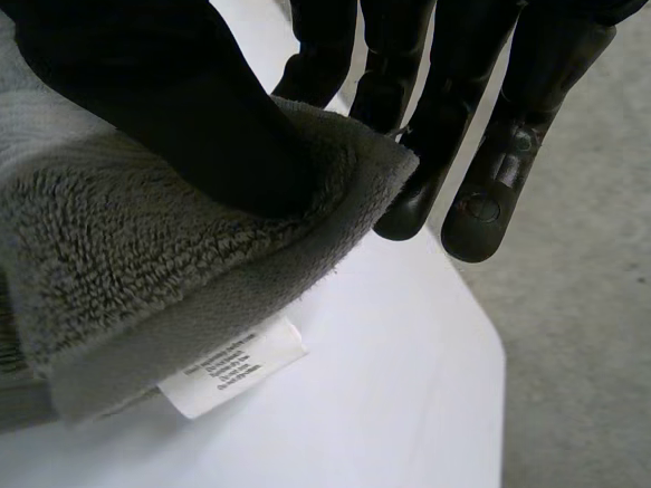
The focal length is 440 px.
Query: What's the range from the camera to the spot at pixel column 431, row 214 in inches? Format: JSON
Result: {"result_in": 26.8}
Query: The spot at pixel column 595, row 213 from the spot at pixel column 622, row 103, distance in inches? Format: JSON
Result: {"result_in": 5.7}
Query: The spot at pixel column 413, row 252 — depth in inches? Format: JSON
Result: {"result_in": 23.0}
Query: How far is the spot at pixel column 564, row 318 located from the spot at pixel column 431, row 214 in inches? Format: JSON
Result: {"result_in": 9.9}
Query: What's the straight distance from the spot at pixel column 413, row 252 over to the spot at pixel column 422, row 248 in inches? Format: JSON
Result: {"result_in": 1.7}
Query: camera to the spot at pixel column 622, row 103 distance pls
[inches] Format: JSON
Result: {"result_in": 21.5}
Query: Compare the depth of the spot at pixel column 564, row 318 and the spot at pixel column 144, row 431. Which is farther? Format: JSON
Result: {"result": "spot at pixel column 564, row 318"}
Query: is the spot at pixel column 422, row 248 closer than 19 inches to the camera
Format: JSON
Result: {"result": false}
